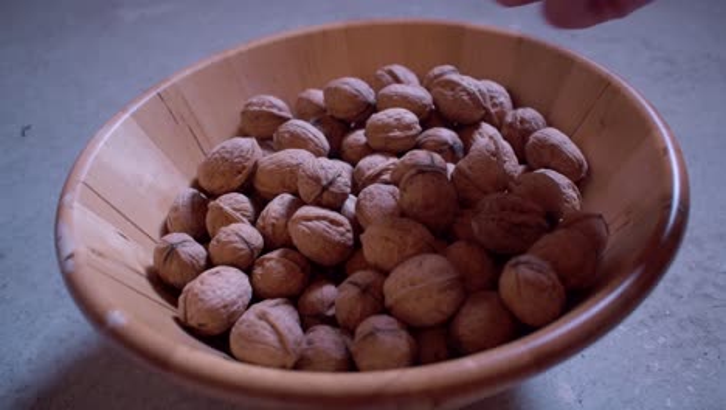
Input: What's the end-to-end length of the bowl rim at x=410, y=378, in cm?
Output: 25.2
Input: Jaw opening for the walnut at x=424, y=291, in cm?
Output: 3.6
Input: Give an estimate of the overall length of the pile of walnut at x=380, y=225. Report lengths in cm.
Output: 24.7
